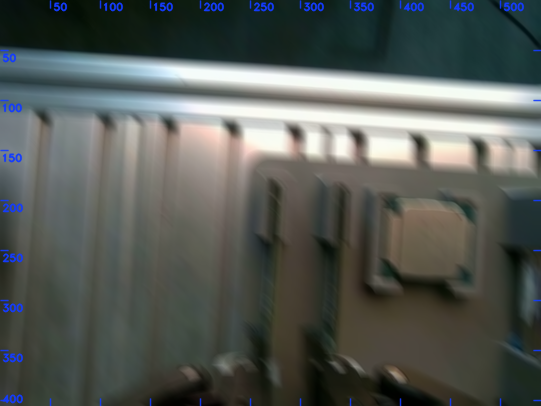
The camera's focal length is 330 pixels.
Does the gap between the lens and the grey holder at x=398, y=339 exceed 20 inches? no
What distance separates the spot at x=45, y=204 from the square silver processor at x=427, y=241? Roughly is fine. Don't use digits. nine inches
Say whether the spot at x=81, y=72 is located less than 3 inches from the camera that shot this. no
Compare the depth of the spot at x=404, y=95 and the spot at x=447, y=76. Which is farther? the spot at x=447, y=76
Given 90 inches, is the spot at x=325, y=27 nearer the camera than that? yes
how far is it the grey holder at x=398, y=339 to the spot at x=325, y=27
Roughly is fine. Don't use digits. forty-three inches
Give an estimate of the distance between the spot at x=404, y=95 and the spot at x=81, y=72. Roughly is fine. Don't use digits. eight inches
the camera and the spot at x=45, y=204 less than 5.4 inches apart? no
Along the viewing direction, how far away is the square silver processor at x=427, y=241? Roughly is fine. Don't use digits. seven inches
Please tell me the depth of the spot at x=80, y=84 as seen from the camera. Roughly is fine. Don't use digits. eight inches
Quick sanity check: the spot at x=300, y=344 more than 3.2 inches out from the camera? yes
